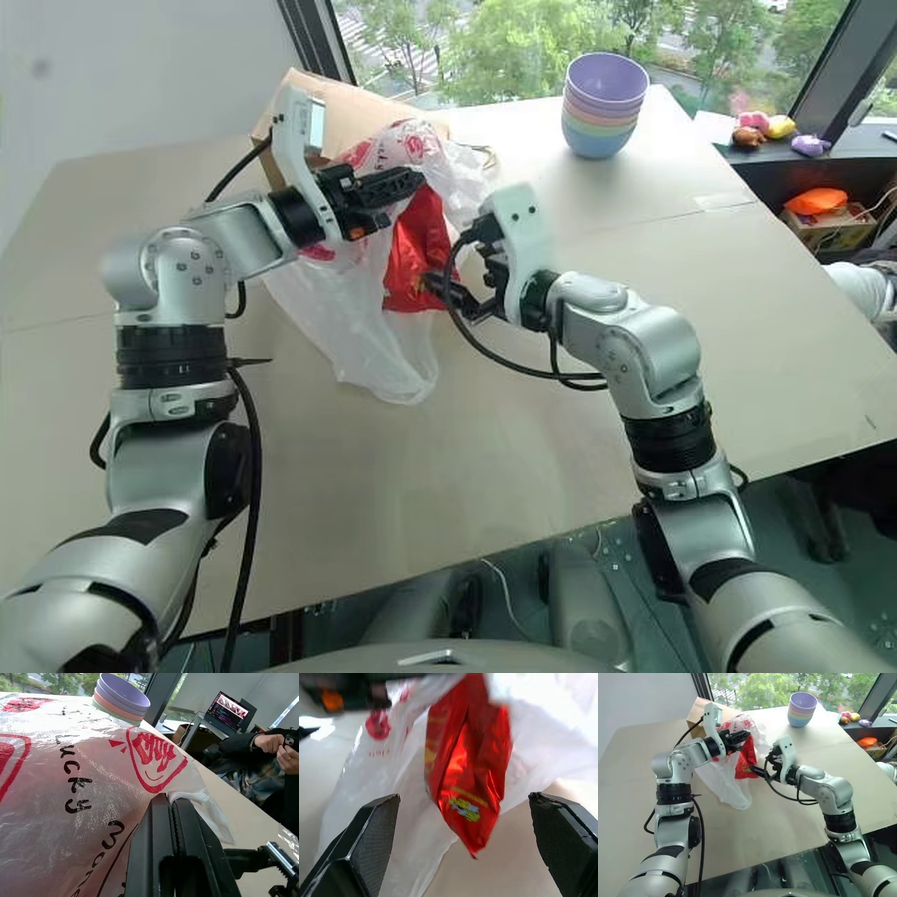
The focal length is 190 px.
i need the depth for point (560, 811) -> 0.072m or so.
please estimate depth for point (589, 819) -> About 0.067m.
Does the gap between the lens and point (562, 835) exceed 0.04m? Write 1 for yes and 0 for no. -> 1
